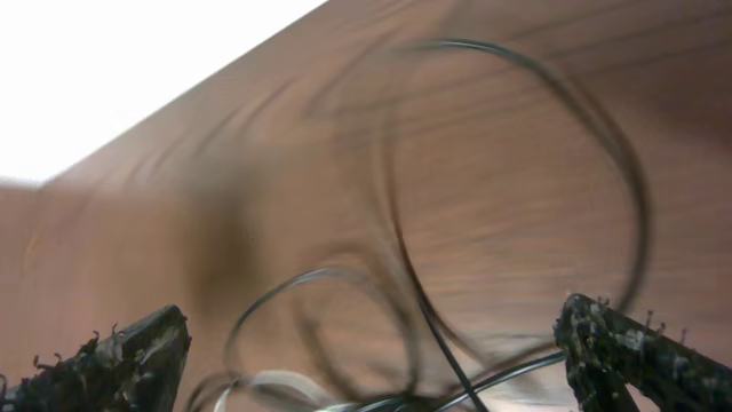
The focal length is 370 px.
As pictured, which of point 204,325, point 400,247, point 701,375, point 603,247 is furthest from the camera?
point 204,325

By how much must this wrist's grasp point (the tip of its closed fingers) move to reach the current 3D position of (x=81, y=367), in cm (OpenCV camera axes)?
(-4.7, -0.7, -3.3)

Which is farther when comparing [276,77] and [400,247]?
[276,77]

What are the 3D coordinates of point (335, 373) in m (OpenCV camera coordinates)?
(-0.022, 0.135, 0.296)

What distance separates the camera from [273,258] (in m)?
0.354

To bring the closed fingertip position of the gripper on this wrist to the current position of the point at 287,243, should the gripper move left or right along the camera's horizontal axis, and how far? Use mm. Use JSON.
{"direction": "left", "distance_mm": 69}

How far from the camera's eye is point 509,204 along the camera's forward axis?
23.0 cm

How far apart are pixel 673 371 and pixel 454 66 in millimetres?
236

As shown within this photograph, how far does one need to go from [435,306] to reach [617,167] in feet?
0.445

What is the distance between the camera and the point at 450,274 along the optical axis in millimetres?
248

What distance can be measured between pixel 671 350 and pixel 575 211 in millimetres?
157

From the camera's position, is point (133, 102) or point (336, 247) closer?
point (336, 247)

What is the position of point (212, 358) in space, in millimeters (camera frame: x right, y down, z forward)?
(-162, 166, 397)

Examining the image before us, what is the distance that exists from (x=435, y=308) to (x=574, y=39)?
187mm

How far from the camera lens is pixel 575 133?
211mm

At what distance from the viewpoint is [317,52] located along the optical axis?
0.349 meters

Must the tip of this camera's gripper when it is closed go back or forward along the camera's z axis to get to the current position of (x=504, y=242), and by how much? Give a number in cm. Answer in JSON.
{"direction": "forward", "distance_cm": 13.4}

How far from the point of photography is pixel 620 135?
0.651ft

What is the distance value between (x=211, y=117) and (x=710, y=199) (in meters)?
0.456

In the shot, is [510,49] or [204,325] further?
[204,325]

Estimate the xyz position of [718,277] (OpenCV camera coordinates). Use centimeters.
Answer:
(16.4, 3.4, 17.0)

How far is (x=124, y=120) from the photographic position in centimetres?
56.6

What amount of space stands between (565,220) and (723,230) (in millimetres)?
65

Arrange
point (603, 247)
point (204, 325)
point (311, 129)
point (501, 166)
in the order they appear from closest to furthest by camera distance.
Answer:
point (603, 247) < point (501, 166) < point (311, 129) < point (204, 325)

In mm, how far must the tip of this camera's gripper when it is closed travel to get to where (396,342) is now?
185

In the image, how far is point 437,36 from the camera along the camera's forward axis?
0.895ft

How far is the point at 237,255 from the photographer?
1.277 ft
